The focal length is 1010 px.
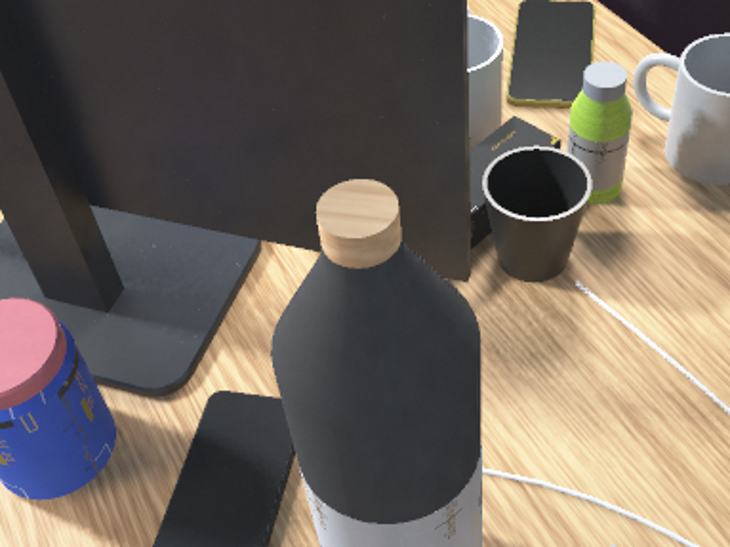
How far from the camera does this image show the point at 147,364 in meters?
0.706

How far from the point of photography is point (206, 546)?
61.2cm

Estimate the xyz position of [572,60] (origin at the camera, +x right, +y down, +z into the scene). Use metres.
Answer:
(0.182, -0.188, 0.890)

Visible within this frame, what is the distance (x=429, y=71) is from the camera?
504 millimetres

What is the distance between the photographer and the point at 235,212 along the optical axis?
64.3 cm

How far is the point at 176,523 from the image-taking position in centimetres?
62.4

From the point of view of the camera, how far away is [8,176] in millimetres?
652

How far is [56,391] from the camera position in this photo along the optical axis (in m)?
0.589

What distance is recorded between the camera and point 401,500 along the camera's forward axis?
1.426 feet

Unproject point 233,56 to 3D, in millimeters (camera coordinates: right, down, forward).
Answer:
(-71, -117, 542)

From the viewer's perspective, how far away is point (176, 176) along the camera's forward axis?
63.6 cm

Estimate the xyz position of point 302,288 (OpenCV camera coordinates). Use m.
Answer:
(-0.025, 0.006, 0.400)
